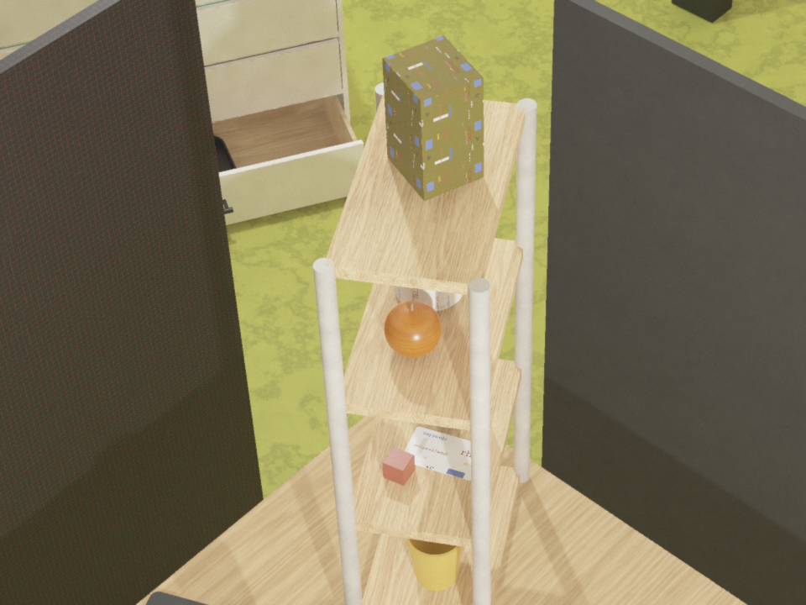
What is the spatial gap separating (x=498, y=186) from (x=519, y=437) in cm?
53.0

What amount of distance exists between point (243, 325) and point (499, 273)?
1.57m

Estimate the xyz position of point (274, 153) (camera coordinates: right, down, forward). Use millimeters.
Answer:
(-261, -303, 3928)

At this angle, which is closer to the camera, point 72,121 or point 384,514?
point 384,514

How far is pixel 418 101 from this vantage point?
1.80m

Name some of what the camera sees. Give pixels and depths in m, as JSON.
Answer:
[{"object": "block", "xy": [398, 466], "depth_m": 2.129}, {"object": "box", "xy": [434, 117], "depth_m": 1.822}]

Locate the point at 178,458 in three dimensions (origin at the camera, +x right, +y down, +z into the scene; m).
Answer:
(-0.335, 0.232, 2.879)

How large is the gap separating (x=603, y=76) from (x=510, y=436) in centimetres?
113.4

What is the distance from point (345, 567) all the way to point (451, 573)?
15.9 cm

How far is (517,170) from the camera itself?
2.05 metres

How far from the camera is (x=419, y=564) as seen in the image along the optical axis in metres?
2.24

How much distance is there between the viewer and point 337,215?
3812mm

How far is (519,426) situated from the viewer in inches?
91.96

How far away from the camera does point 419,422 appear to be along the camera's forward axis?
1968mm

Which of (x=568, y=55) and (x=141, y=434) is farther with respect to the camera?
(x=141, y=434)

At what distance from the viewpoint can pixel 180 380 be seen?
2.79 m

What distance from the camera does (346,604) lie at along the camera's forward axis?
221.5 centimetres

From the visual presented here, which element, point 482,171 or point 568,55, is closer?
point 482,171
